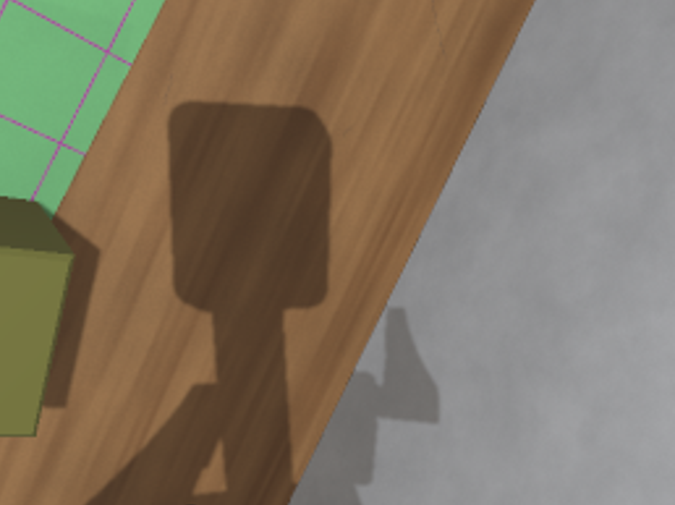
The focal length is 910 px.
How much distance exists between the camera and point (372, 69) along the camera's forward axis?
0.258 m

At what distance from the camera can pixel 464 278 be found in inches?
29.38

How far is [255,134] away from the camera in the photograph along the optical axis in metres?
0.248

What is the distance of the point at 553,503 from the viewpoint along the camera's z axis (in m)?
0.616

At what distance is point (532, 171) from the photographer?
720 mm

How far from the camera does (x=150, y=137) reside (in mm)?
234
